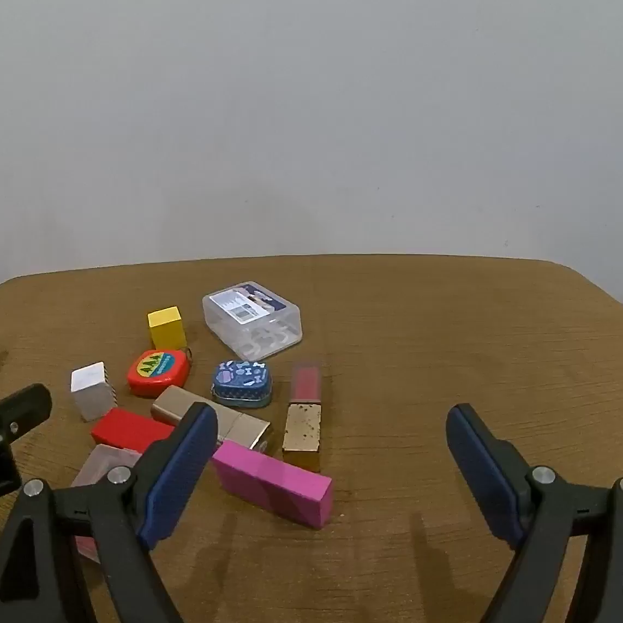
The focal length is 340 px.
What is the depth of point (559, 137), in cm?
44.5
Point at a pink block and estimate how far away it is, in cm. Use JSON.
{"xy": [295, 493], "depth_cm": 13.5}
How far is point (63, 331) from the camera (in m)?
0.303
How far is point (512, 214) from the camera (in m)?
0.509
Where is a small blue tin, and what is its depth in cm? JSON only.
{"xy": [237, 383], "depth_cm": 21.9}
